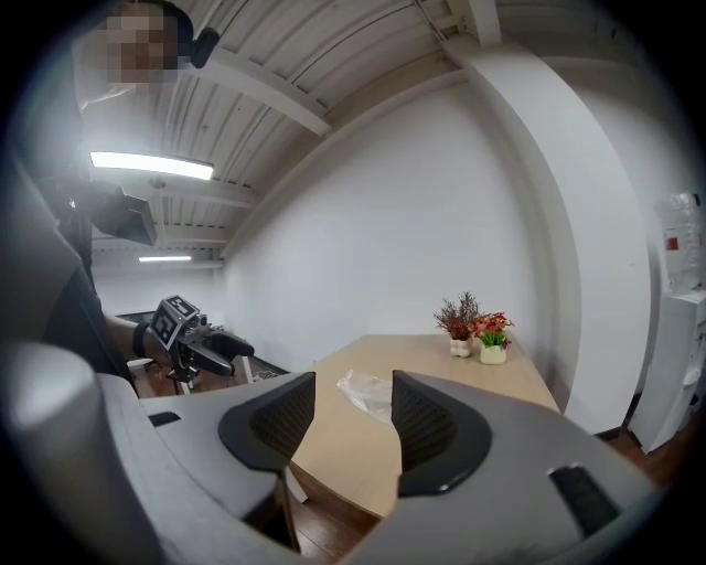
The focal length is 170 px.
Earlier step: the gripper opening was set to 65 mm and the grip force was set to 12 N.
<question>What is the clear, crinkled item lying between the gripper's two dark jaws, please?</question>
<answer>A clear plastic bag</answer>
<question>At what distance from the camera does the bag located at 371,393 appear? [m]</question>
<answer>0.52 m</answer>
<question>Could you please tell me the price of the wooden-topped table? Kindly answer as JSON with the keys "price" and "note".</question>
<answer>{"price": null, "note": "The price can't be determined from the photo."}</answer>
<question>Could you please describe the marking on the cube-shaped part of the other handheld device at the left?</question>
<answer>It has black-and-white square marker patterns on its faces.</answer>
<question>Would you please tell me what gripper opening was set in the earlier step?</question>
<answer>The gripper opening was set to 65 mm.</answer>
